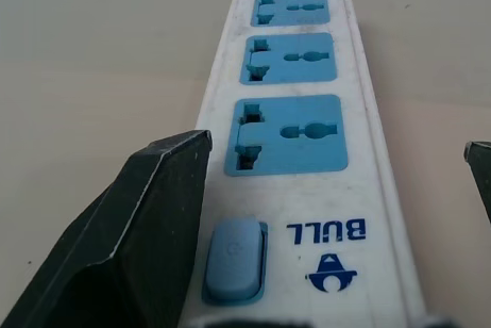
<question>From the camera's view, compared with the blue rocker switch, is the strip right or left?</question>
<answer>Right</answer>
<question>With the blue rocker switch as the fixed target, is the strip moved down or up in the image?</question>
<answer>Down</answer>
